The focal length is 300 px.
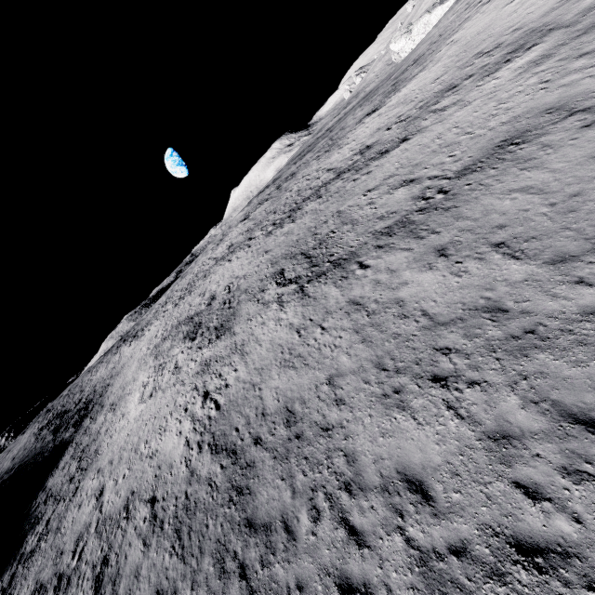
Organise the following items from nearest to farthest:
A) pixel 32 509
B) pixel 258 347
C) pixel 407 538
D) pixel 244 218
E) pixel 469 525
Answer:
1. pixel 469 525
2. pixel 407 538
3. pixel 258 347
4. pixel 32 509
5. pixel 244 218

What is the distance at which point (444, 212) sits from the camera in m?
14.6

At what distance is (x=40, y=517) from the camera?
24.9 meters

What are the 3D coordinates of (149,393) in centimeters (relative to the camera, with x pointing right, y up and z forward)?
(-1365, -886, 2739)

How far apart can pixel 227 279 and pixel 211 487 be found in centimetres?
2581

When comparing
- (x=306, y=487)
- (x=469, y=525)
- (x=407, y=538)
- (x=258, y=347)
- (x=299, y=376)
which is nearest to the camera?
(x=469, y=525)

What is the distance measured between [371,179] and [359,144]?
13.4 m

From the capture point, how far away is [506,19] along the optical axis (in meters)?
25.3

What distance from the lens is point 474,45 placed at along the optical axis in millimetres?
27156

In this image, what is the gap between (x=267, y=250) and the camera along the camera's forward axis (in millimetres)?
31469

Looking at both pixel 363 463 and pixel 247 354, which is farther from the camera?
pixel 247 354

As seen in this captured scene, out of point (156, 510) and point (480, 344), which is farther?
point (156, 510)

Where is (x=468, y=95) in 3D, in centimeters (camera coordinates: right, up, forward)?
(1237, 1467, 2158)

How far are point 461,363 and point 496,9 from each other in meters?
38.2

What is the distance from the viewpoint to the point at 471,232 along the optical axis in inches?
490

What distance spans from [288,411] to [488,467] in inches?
290

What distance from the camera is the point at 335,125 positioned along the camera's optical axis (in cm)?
7338

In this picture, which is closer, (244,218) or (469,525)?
(469,525)

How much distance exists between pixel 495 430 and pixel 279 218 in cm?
3465

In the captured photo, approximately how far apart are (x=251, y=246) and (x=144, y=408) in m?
21.9

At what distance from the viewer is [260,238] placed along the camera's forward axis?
124ft

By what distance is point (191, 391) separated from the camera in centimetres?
2019

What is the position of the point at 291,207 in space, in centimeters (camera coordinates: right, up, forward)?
(-76, 1128, 3741)
